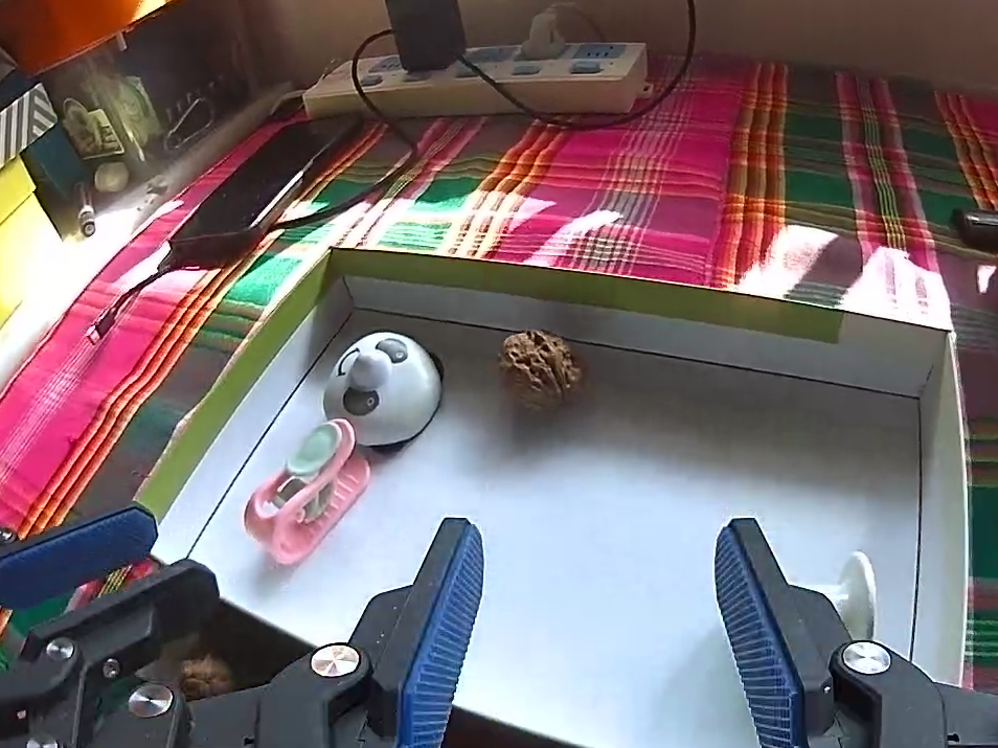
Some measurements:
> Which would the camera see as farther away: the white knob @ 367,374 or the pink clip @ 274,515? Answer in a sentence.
The white knob is the farther one.
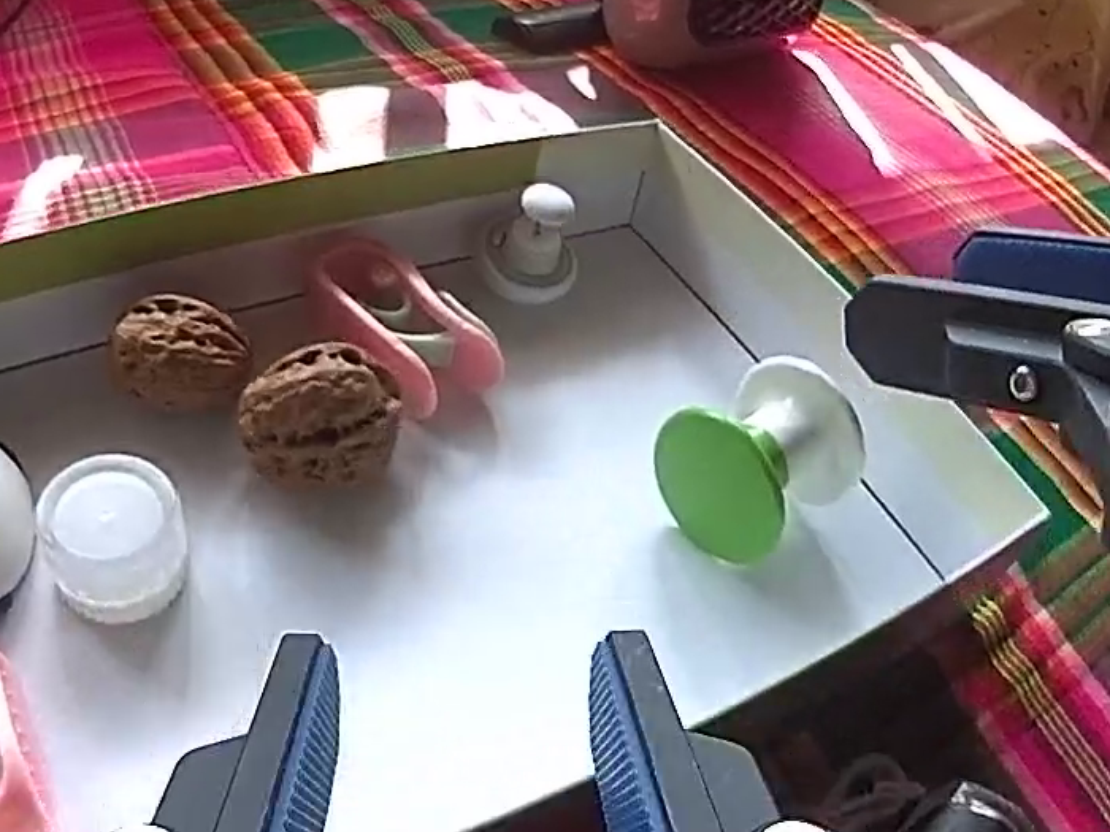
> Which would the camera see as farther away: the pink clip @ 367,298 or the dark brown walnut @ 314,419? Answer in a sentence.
The pink clip is the farther one.
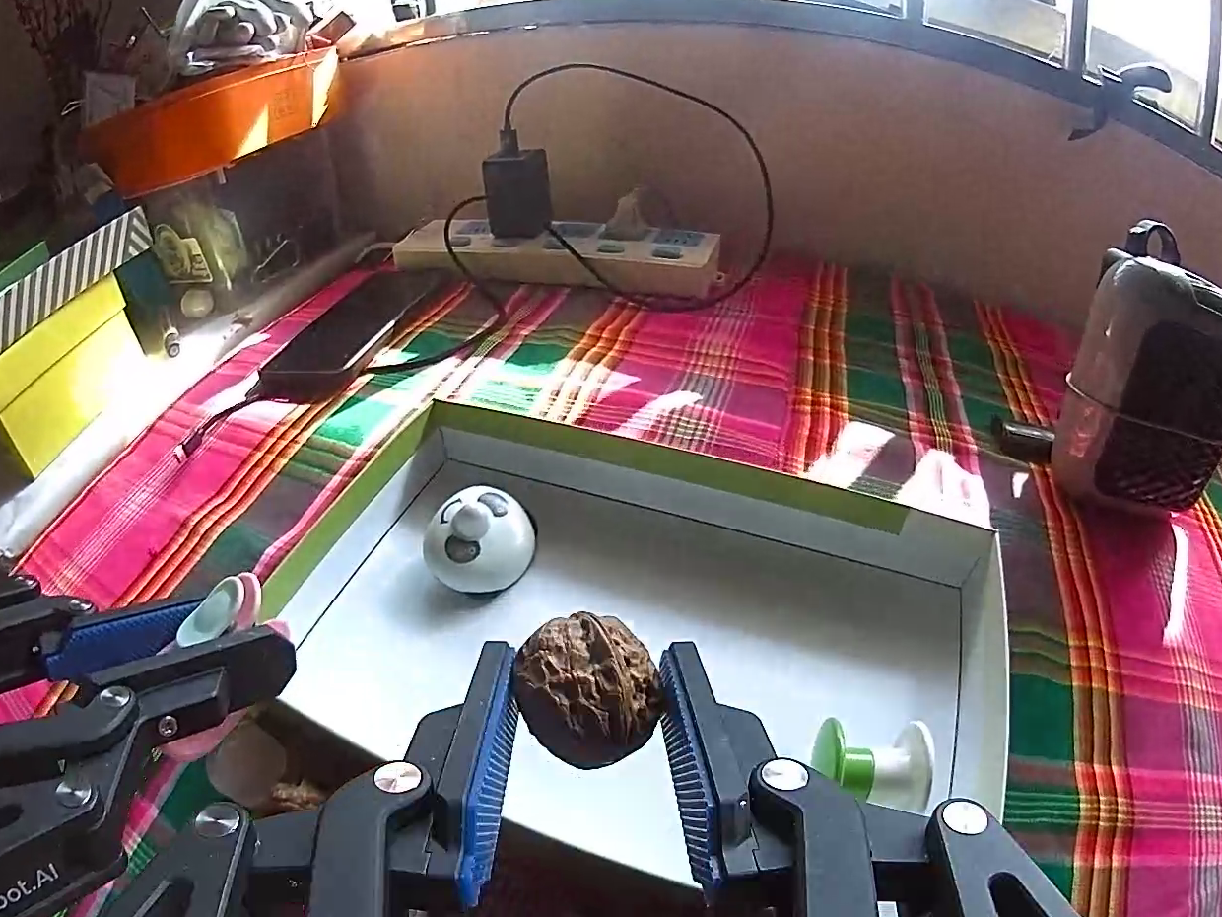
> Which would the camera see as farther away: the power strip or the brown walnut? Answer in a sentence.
The power strip is the farther one.
